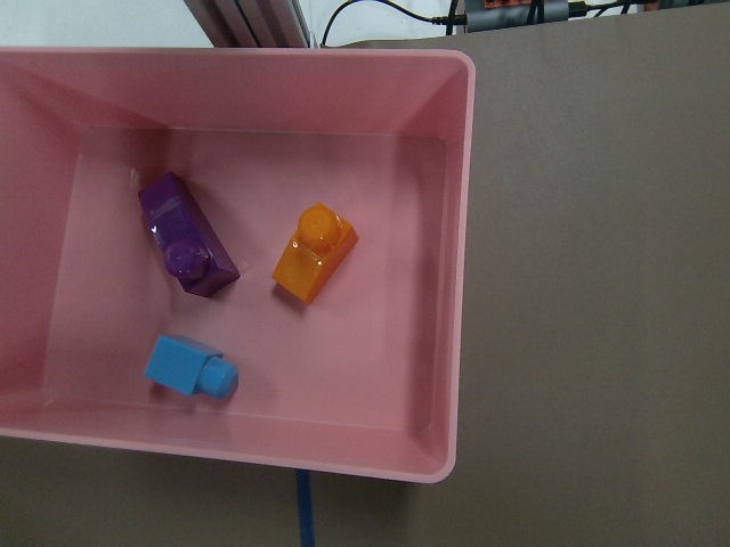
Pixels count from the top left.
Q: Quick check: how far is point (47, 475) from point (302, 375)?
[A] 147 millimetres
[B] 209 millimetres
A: B
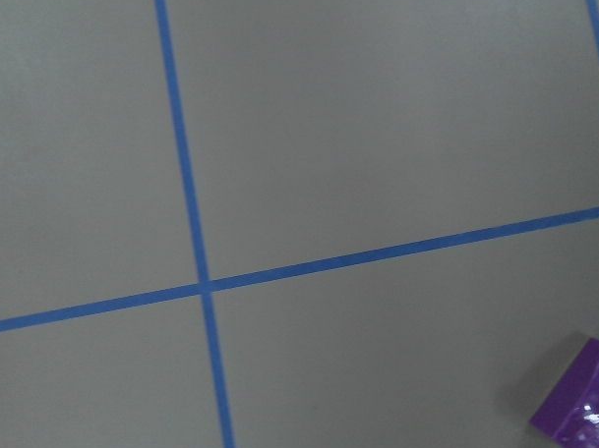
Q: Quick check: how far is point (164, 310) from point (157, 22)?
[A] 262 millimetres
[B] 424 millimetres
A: A
